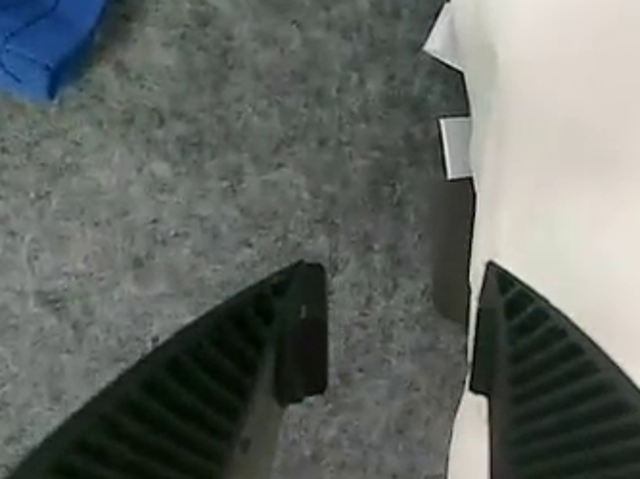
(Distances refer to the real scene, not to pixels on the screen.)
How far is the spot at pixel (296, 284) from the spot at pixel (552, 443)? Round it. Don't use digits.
two inches
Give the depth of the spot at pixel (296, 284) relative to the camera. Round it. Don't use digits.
five inches
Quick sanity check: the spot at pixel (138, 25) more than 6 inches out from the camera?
yes
